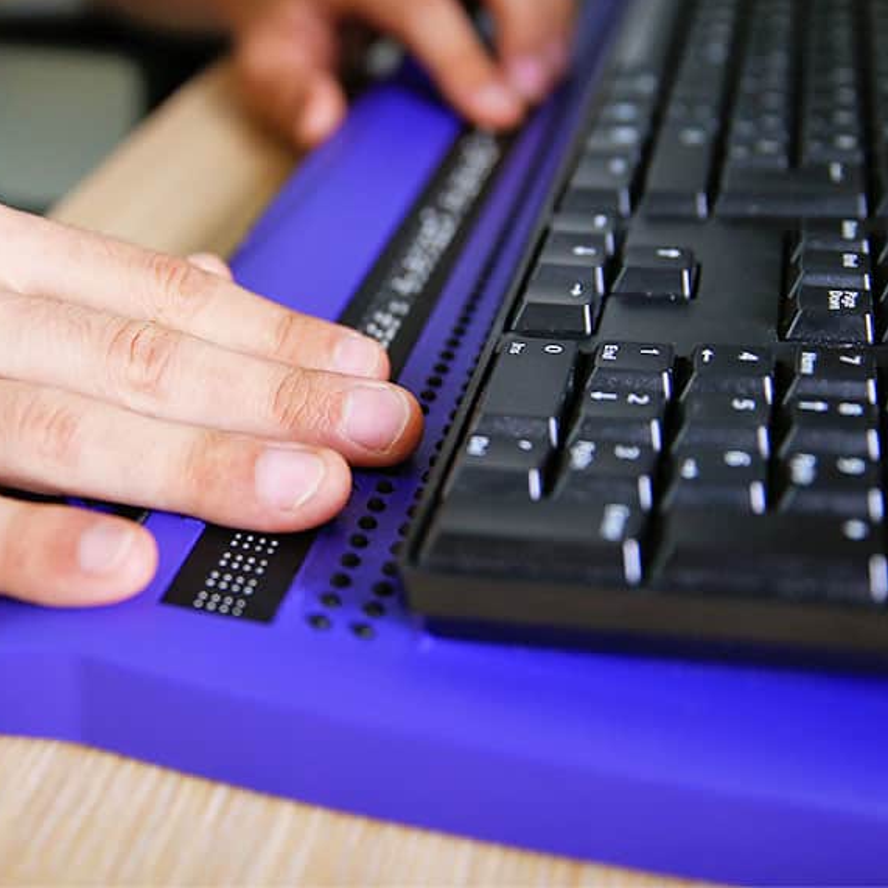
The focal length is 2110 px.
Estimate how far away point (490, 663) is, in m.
0.34
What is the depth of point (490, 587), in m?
0.33
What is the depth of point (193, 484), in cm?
36.5
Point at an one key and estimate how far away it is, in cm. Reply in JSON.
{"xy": [775, 557], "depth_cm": 32.6}
